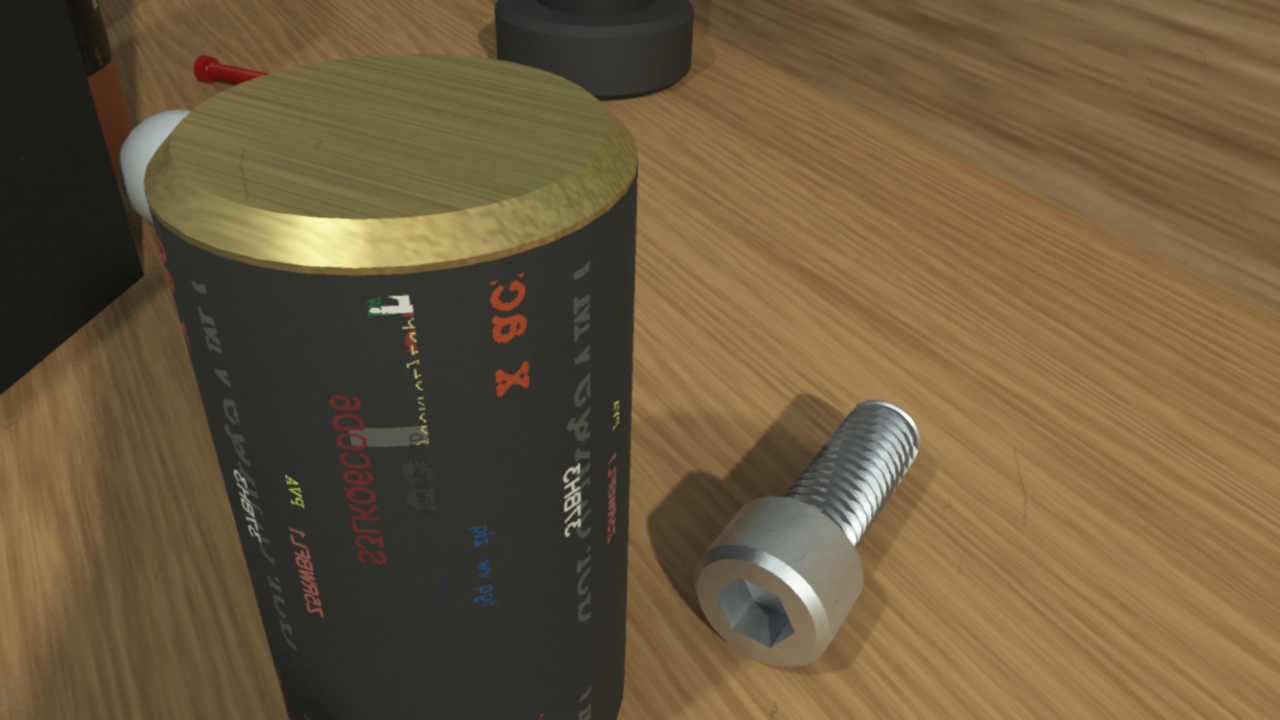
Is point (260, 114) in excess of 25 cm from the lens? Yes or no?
No.
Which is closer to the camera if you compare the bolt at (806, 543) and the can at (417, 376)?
can
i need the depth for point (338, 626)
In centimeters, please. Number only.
15.1
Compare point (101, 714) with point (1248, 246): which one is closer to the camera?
point (101, 714)
